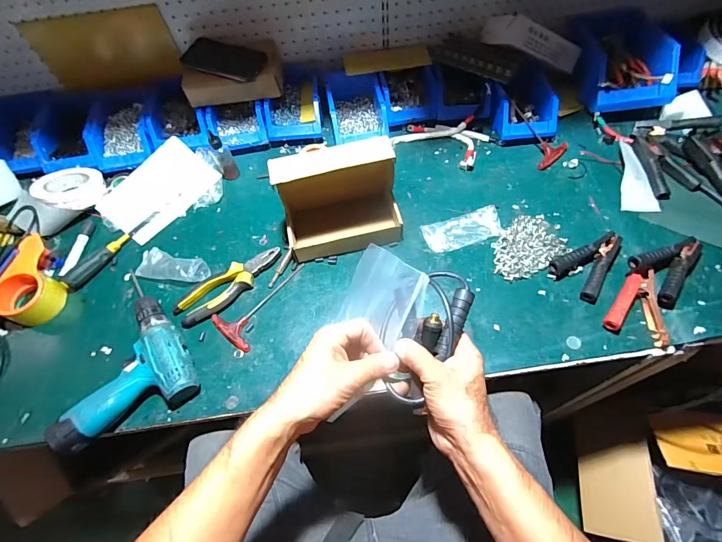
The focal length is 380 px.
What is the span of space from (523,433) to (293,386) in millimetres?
384

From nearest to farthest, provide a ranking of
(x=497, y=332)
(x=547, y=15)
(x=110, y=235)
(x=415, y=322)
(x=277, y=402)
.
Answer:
(x=277, y=402) < (x=415, y=322) < (x=497, y=332) < (x=110, y=235) < (x=547, y=15)

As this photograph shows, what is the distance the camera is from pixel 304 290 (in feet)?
2.167

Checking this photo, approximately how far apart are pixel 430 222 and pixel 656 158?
1.439 feet

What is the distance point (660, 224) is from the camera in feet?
2.167

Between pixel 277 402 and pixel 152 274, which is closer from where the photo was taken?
pixel 277 402

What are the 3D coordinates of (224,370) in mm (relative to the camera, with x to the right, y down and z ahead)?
(-213, 156, 596)

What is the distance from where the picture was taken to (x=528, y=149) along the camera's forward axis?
2.573 feet

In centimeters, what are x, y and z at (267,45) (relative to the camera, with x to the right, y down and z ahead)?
(-20.2, -49.2, 82.8)

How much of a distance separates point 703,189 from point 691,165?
0.193 ft

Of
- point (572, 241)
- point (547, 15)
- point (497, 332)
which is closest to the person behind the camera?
point (497, 332)

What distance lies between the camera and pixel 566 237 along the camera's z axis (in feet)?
2.173

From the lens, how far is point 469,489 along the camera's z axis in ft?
1.175

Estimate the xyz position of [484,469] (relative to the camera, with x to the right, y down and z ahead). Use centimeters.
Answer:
(11.2, 18.0, 33.8)

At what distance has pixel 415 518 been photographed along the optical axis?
1.652 ft

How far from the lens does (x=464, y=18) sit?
80.6cm

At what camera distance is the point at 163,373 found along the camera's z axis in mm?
551

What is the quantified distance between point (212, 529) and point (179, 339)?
33.7 centimetres

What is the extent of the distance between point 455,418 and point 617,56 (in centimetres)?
86.9

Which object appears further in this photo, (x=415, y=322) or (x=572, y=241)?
(x=572, y=241)

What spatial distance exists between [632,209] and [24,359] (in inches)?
42.80

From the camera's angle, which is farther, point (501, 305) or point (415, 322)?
point (501, 305)

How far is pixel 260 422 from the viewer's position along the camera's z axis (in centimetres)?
34.3
